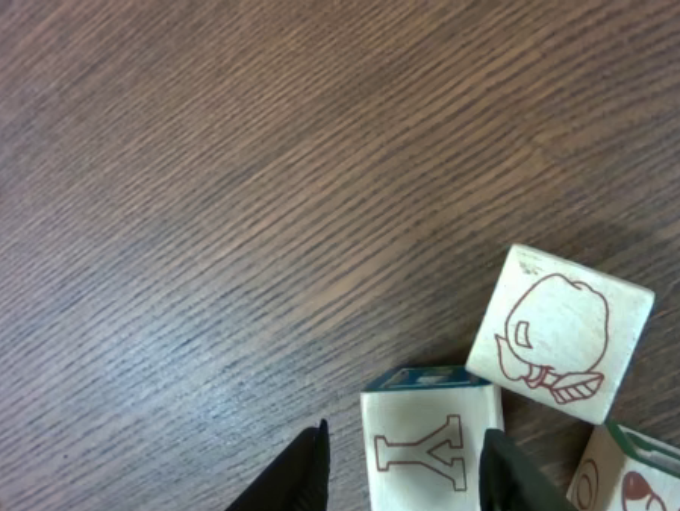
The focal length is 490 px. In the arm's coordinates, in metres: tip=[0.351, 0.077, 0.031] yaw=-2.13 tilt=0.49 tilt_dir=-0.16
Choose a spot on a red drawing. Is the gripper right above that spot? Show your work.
Red drawing: at (433, 452)
Spot straight below the gripper: (414, 434)
Offset right in the image ~ 0.005 m
Offset up in the image ~ -0.004 m
Image right, in the arm's axes = (cos(yaw), sin(yaw)) = (cos(-2.13), sin(-2.13)) = (-0.531, -0.848)
Image up, in the arm's axes = (-sin(yaw), cos(yaw)) = (0.848, -0.531)
Move = offset right * image right + offset up * image up = 0.005 * (-0.531, -0.848) + (-0.004) * (0.848, -0.531) = (-0.006, -0.002) m
New position = tip + move = (0.351, 0.077) + (-0.006, -0.002) = (0.345, 0.075) m
Length of the move = sqrt((-0.006)**2 + (-0.002)**2) = 0.006 m
Lined up (within 0.02 m)? 0.006 < 0.02, so yes
